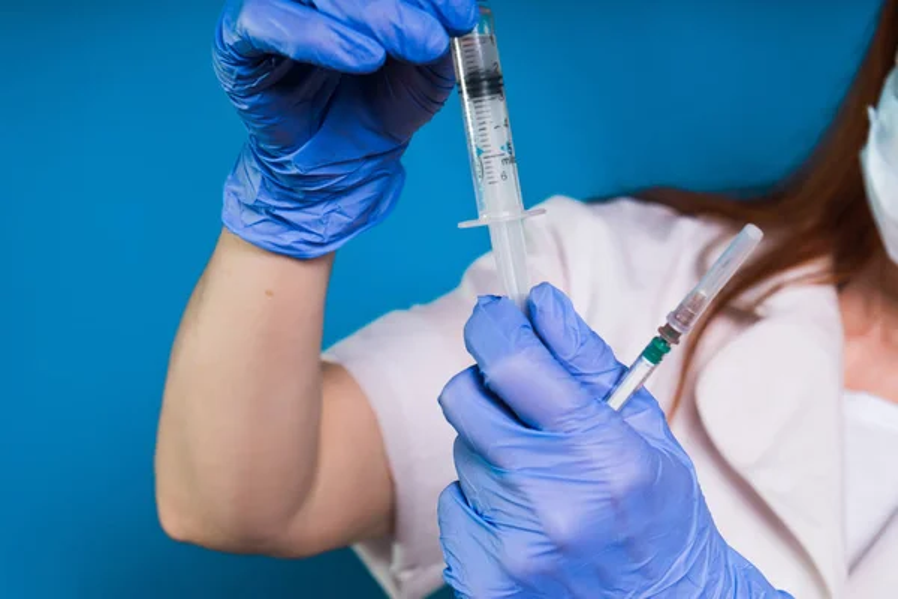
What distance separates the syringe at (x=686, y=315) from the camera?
~463 millimeters
